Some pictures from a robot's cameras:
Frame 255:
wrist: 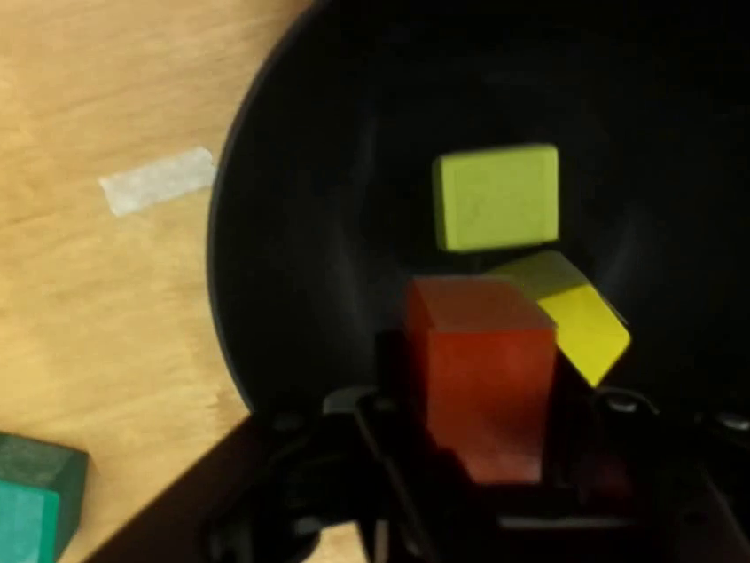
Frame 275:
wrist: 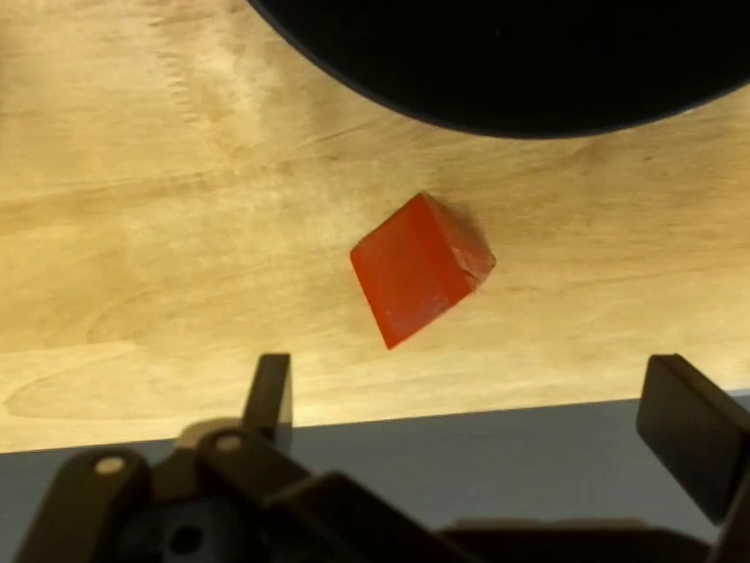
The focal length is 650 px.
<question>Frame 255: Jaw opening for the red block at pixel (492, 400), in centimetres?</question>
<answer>3.0cm.</answer>
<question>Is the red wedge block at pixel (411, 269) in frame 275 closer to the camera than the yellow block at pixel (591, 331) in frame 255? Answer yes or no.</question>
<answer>No.</answer>
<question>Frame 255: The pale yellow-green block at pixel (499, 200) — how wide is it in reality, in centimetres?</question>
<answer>3.6cm.</answer>
